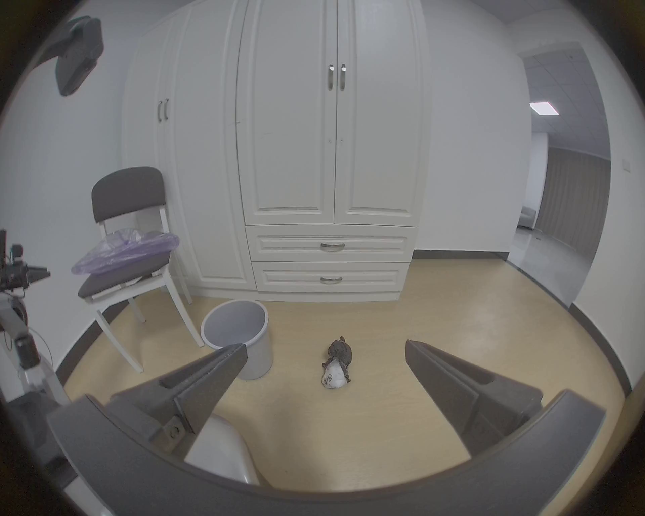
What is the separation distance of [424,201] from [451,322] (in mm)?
897

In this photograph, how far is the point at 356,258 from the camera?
820mm

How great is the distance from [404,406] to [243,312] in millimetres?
683

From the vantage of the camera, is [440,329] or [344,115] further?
[440,329]

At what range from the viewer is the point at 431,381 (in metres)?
0.063

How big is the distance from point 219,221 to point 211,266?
0.891ft

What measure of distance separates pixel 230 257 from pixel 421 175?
38.10 inches

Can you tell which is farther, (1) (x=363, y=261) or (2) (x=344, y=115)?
(1) (x=363, y=261)

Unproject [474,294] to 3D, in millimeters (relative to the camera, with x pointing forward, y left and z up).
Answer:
(976, -1069, -251)

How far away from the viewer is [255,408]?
45.2 cm

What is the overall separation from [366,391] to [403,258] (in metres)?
0.611

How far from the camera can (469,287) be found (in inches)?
41.38

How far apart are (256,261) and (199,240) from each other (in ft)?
1.072

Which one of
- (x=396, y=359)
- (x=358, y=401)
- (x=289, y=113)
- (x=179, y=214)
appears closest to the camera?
(x=358, y=401)

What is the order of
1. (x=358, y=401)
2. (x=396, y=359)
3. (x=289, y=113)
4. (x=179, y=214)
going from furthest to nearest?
1. (x=179, y=214)
2. (x=396, y=359)
3. (x=289, y=113)
4. (x=358, y=401)

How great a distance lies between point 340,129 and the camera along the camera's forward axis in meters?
0.569

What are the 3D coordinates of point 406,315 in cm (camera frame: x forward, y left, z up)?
(86.0, -45.1, -30.3)

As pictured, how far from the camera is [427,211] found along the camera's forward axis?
123.3 cm

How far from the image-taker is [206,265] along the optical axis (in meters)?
0.845

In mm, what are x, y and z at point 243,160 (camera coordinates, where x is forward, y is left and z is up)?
(615, 322, 401)

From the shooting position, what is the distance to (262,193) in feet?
2.236

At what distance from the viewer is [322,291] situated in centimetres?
91.2

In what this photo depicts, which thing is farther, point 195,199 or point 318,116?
point 195,199
